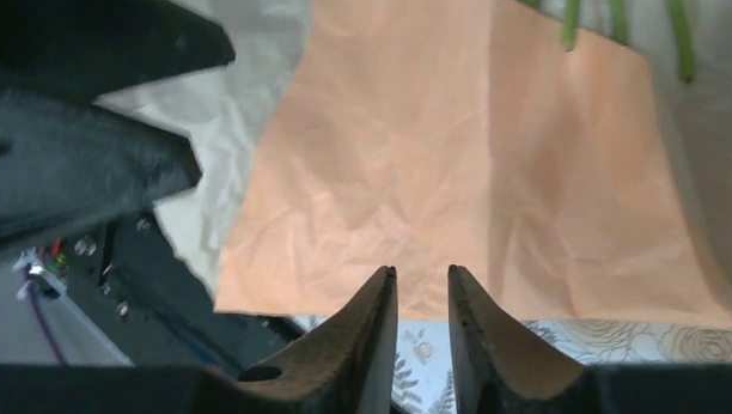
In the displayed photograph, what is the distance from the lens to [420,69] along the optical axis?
0.746ft

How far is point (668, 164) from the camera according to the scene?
176 mm

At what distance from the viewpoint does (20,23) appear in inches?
6.54

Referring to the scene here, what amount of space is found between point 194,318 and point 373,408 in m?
0.294

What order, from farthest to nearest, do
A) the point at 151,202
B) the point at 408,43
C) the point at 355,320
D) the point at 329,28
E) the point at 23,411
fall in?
the point at 329,28 → the point at 408,43 → the point at 151,202 → the point at 355,320 → the point at 23,411

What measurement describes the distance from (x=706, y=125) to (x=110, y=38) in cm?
19.8

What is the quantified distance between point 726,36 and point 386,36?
0.443ft

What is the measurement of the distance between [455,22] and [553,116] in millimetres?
57

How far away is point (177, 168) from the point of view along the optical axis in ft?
0.408

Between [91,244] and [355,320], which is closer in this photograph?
[355,320]

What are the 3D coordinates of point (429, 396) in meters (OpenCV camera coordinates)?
(0.033, 0.096, 0.258)

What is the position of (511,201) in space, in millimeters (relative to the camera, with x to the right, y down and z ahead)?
(61, -2, 213)

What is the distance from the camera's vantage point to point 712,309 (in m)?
0.173

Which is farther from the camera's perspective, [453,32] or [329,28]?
[329,28]

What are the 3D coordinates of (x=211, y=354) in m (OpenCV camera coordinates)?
(-0.102, 0.098, 0.354)

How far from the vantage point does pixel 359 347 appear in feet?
0.289

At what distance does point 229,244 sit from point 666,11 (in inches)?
9.02

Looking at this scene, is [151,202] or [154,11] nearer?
[151,202]

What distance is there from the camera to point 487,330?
0.305 feet

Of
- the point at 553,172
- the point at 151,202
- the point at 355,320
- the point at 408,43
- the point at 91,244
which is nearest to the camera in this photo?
the point at 355,320

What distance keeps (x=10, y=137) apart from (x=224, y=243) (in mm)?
179

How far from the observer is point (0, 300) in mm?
547

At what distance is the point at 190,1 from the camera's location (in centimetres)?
27.7
